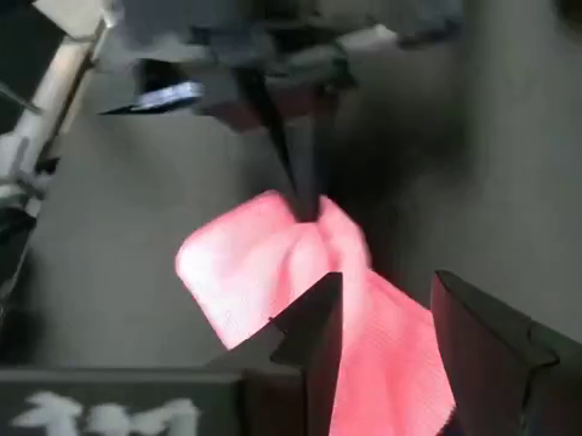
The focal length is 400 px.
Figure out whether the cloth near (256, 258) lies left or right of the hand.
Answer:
left
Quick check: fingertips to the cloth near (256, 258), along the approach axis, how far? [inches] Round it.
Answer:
3 inches
